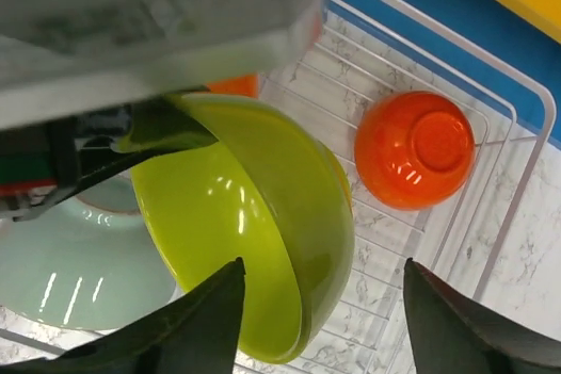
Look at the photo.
### I need to center on the orange bowl located at (414, 144). Shift left or right?
Right

### What's the straight-line gap from fingertip to the lime green bowl located at (291, 176) in centimeters? A rough figure will do.
4cm

### how far in front of the tool tip is the orange bowl located at (414, 144), along the approach
(in centimeters) A rough figure will do.
18cm

